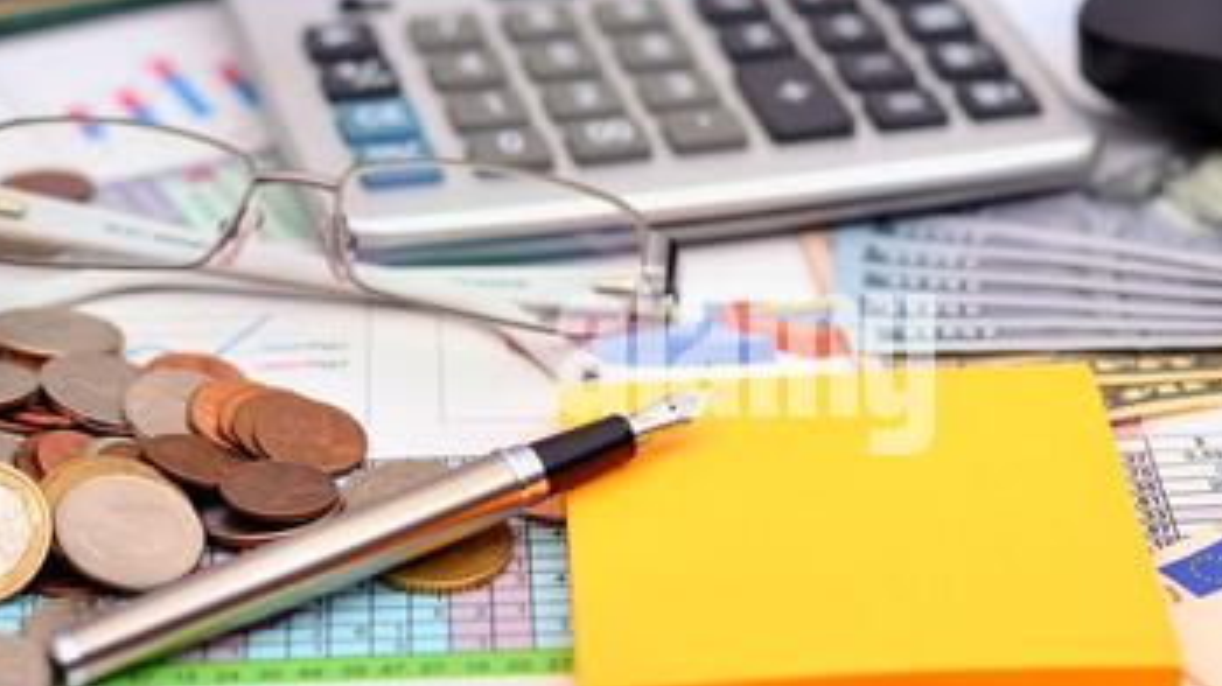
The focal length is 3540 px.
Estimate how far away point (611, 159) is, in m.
0.578
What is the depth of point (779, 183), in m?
0.581
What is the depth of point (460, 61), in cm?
59.9
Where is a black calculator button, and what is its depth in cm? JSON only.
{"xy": [793, 99], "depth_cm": 59.2}
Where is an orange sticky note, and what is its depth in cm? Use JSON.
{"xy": [866, 554], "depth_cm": 49.1}
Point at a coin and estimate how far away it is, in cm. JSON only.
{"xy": [127, 533], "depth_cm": 49.1}
